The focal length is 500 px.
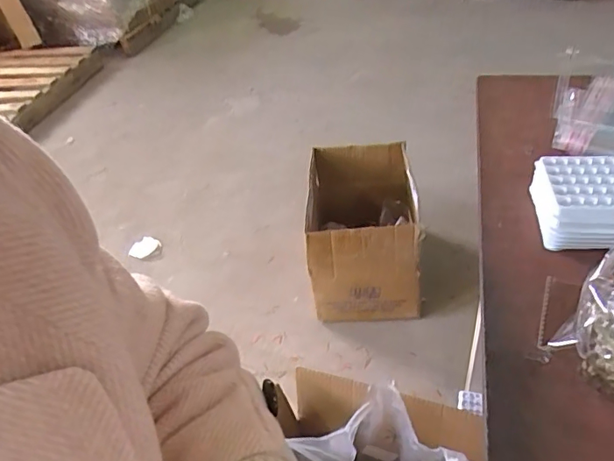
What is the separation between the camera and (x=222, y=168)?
1.994 meters

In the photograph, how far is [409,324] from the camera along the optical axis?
129.3cm

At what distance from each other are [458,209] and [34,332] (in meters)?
1.618

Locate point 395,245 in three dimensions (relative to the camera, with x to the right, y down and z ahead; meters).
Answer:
(0.206, 0.036, 1.138)

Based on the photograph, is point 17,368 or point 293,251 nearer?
point 17,368

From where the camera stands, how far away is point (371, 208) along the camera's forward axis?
1443 mm

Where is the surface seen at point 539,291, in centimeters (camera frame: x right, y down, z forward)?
(20.5, 5.4, 42.4)

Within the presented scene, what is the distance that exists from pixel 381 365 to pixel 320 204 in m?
0.531

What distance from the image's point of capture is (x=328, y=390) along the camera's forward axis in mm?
847

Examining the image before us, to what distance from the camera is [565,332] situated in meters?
0.363

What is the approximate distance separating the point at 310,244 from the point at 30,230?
0.932 metres

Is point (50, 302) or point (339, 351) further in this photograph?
point (339, 351)

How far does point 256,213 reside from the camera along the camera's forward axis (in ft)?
5.607

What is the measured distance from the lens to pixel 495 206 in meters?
0.510

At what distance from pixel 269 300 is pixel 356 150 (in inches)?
19.34

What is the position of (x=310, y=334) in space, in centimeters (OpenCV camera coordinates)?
(1.0, 27.2, 129.9)

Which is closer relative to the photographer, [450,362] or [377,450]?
[377,450]

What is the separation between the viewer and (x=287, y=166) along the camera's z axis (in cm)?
187.6

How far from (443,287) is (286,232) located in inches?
20.02

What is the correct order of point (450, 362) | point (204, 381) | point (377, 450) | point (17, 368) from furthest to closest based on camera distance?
point (450, 362)
point (377, 450)
point (204, 381)
point (17, 368)

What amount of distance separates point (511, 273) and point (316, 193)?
3.343 feet

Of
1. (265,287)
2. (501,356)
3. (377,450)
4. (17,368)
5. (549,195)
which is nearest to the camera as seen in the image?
(17,368)

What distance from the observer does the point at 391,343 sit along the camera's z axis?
125.9cm
